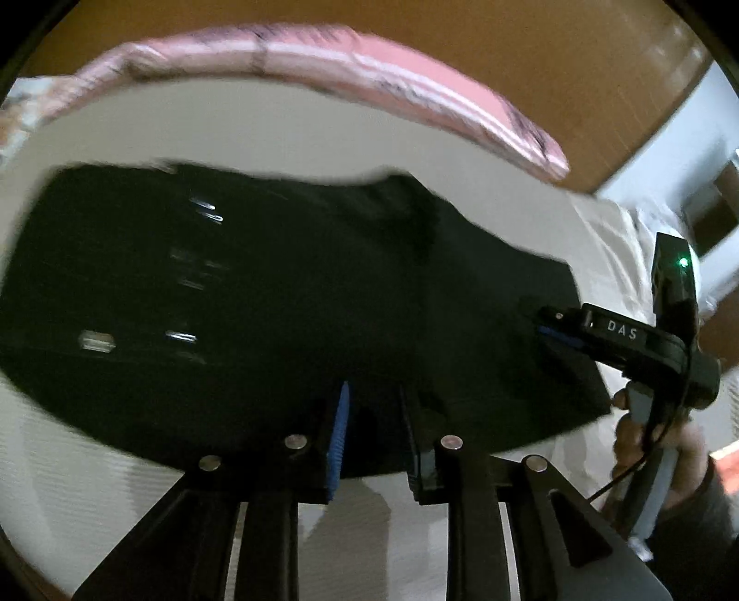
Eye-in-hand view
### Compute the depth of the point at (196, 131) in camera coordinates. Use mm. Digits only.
220

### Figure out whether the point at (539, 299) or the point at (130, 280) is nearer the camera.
point at (130, 280)

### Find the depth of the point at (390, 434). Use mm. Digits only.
159

